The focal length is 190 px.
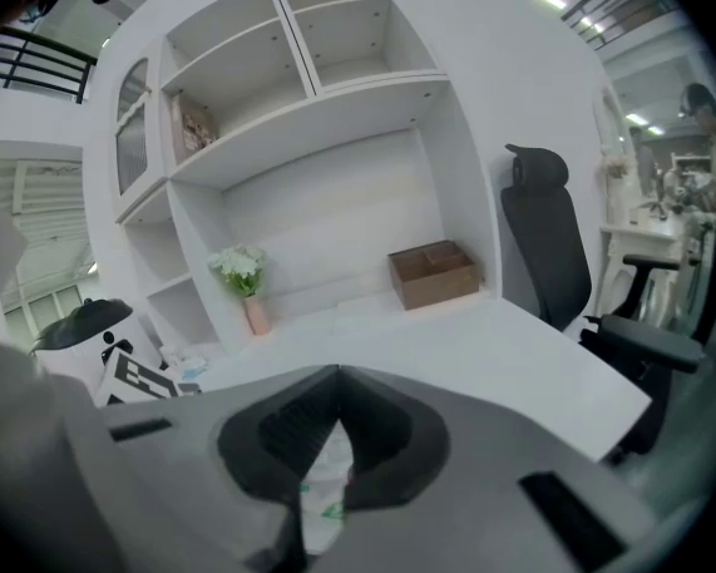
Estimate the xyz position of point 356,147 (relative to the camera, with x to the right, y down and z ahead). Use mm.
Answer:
(2, -426, 497)

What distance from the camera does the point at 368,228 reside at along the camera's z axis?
57.4 centimetres

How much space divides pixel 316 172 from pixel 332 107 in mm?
235

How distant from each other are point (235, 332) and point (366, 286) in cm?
42.6

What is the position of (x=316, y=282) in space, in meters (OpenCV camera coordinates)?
(-0.138, -0.012, 0.622)

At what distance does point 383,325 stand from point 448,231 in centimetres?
35.7

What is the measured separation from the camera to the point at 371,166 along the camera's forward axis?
0.516 m

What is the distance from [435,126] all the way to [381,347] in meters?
0.560

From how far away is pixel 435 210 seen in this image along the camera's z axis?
0.559m

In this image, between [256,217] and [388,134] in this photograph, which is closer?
[388,134]

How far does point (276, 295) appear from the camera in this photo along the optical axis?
63.3 centimetres

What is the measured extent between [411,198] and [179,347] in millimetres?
860

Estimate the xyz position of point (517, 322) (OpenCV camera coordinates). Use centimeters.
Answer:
(30.3, 7.2, 30.5)

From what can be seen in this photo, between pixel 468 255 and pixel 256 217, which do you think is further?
pixel 256 217

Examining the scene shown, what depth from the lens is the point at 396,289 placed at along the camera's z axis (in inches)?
21.08

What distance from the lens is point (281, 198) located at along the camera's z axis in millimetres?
537

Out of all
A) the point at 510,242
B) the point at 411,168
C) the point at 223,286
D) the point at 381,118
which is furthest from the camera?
the point at 510,242

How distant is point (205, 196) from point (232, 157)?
0.175 meters

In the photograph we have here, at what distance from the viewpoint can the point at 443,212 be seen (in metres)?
0.537

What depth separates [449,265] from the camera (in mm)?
452

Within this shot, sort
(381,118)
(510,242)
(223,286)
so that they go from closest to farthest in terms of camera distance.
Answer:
(381,118) < (223,286) < (510,242)

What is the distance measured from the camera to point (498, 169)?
512mm
